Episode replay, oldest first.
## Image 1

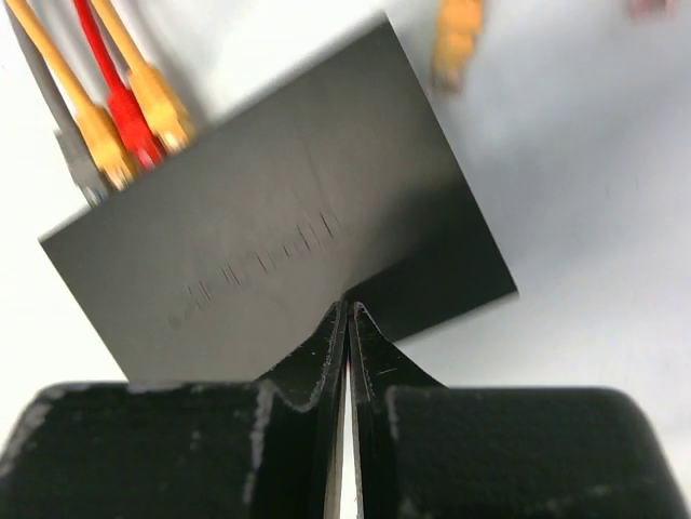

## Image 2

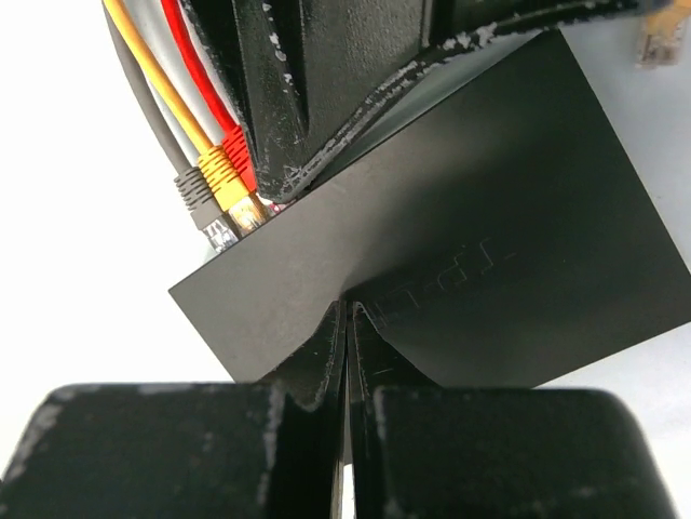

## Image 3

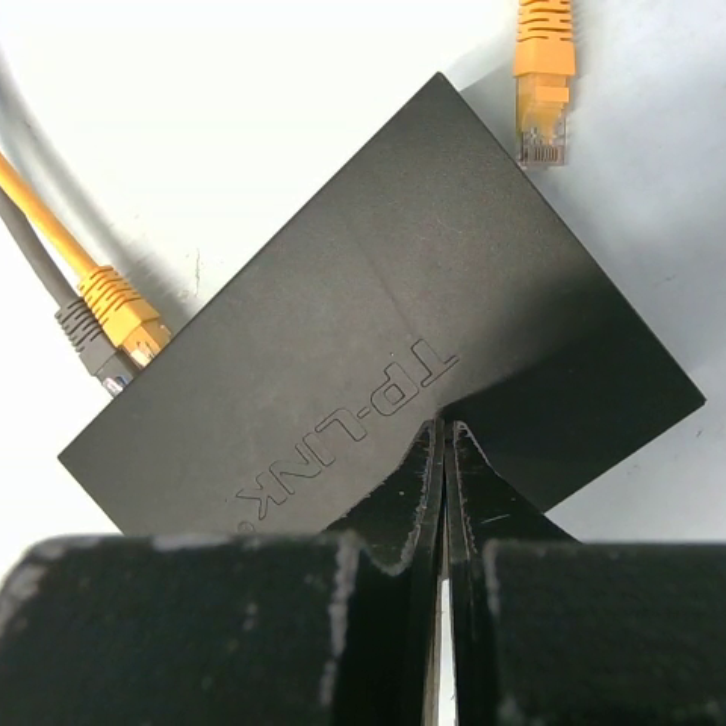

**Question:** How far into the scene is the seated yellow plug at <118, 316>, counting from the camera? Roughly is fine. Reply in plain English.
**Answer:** It's roughly 168 millimeters from the lens.

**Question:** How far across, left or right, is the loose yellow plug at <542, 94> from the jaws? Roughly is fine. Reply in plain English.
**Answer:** It's 24 millimeters to the right.

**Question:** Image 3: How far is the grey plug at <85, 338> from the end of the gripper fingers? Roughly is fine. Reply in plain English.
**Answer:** Something like 111 millimeters.

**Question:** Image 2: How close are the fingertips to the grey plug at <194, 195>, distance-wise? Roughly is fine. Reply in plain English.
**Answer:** The grey plug at <194, 195> is 73 millimeters away.

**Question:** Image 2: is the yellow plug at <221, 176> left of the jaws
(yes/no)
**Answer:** yes

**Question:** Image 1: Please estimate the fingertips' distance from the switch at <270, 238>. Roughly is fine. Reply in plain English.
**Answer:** Close to 37 millimeters.

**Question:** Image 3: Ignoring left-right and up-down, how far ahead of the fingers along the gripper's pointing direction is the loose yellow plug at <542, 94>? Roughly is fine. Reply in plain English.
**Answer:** Roughly 60 millimeters.

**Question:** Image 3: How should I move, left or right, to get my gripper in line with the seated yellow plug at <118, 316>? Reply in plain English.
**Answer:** It's left for the seated yellow plug at <118, 316>.

